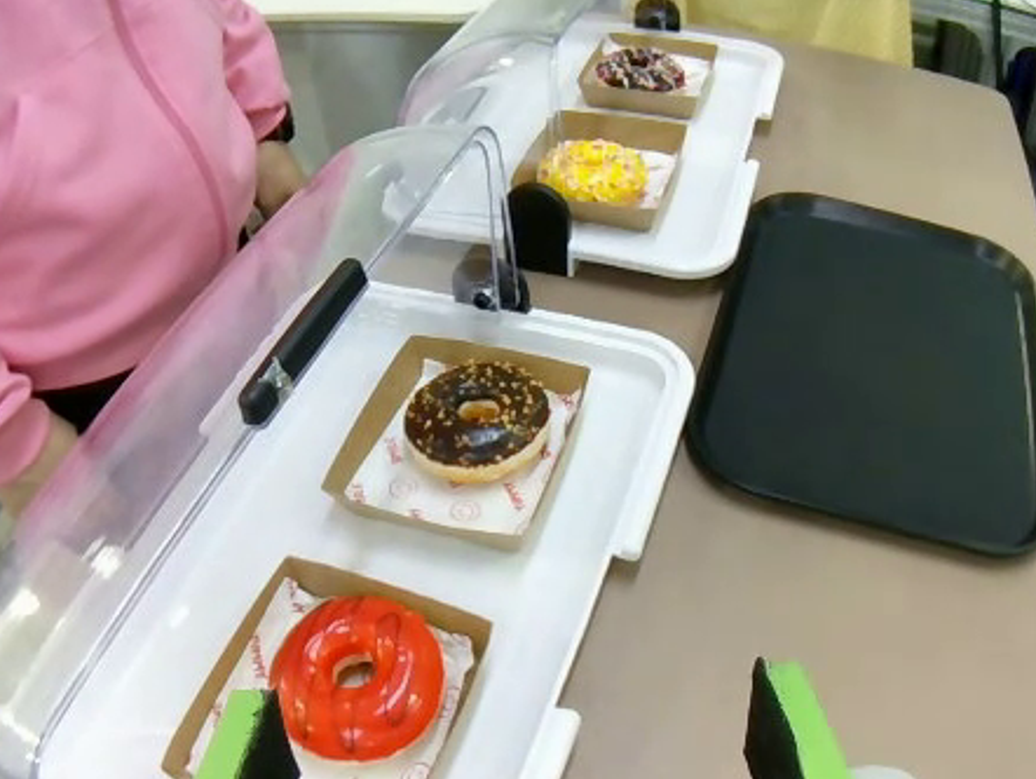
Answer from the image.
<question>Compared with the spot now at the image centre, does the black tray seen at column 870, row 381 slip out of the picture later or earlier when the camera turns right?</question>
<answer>Later.</answer>
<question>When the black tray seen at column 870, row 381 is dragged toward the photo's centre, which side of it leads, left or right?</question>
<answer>Left.</answer>
